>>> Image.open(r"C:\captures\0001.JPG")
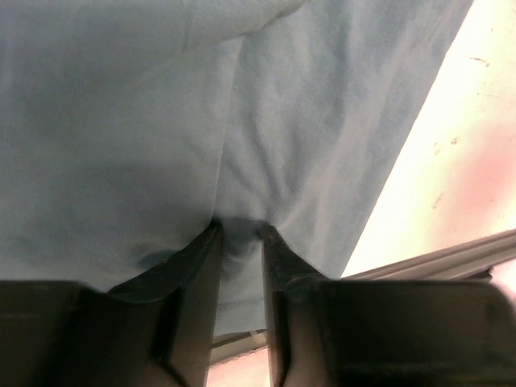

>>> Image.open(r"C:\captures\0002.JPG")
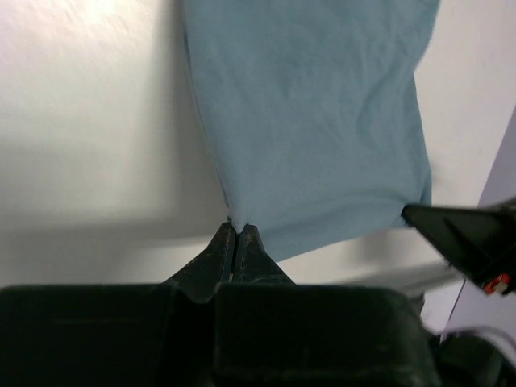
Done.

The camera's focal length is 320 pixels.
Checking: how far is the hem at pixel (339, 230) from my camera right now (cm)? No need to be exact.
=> 27 cm
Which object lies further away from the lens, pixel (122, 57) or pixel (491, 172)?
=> Pixel (491, 172)
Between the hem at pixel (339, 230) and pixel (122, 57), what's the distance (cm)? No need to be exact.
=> 20 cm
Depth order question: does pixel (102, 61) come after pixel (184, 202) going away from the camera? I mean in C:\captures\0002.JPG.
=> No
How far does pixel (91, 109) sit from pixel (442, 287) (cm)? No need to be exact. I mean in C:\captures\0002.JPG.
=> 63 cm
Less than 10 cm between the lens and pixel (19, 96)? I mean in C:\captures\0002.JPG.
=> No
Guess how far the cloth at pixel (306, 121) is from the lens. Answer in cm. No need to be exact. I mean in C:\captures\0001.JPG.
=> 14 cm
